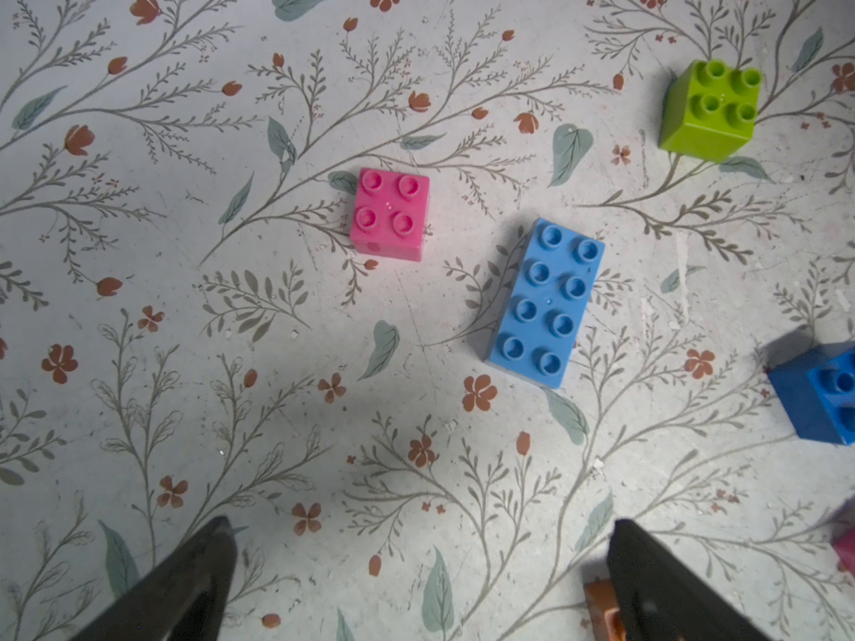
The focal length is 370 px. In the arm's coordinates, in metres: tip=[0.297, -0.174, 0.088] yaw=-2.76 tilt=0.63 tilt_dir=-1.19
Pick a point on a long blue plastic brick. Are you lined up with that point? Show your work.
Long blue plastic brick: pixel (533, 345)
Spot straight below the gripper: (428, 476)
Gap right in the picture ≈ 0.044 m
Gap up in the picture ≈ 0.053 m
Picture right, in the arm's axes = (cos(yaw), sin(yaw)) = (cos(-2.76), sin(-2.76)) = (-0.928, -0.372)
Picture up, in the arm's axes = (-sin(yaw), cos(yaw)) = (0.372, -0.928)
Move = gap right * picture right + gap up * picture up = 0.044 * (-0.928, -0.372) + 0.053 * (0.372, -0.928) = (-0.021, -0.066) m
Goal = tip + move = (0.297, -0.174) + (-0.021, -0.066) = (0.276, -0.240) m
Length of the move = sqrt((-0.021)^2 + (-0.066)^2) = 0.069 m
Lined up (within 0.02 m)? 0.069 >= 0.02, so no
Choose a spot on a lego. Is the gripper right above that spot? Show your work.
Lego: pixel (713, 99)
Spot straight below the gripper: (428, 476)
Gap right in the picture ≈ 0.128 m
Gap up in the picture ≈ 0.155 m
Picture right, in the arm's axes = (cos(yaw), sin(yaw)) = (cos(-2.76), sin(-2.76)) = (-0.928, -0.372)
Picture up, in the arm's axes = (-sin(yaw), cos(yaw)) = (0.372, -0.928)
Move = gap right * picture right + gap up * picture up = 0.128 * (-0.928, -0.372) + 0.155 * (0.372, -0.928) = (-0.061, -0.191) m
Goal = tip + move = (0.297, -0.174) + (-0.061, -0.191) = (0.236, -0.365) m
Length of the move = sqrt((-0.061)^2 + (-0.191)^2) = 0.201 m
Lined up (within 0.02 m)? 0.201 >= 0.02, so no
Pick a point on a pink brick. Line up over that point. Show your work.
Pink brick: pixel (393, 195)
Spot straight below the gripper: (428, 476)
Gap right in the picture ≈ -0.015 m
Gap up in the picture ≈ 0.116 m
Picture right, in the arm's axes = (cos(yaw), sin(yaw)) = (cos(-2.76), sin(-2.76)) = (-0.928, -0.372)
Picture up, in the arm's axes = (-sin(yaw), cos(yaw)) = (0.372, -0.928)
Move = gap right * picture right + gap up * picture up = -0.015 * (-0.928, -0.372) + 0.116 * (0.372, -0.928) = (0.057, -0.102) m
Goal = tip + move = (0.297, -0.174) + (0.057, -0.102) = (0.354, -0.276) m
Length of the move = sqrt(0.057^2 + (-0.102)^2) = 0.117 m
Lined up to begin with (within 0.02 m)? 0.117 >= 0.02, so no
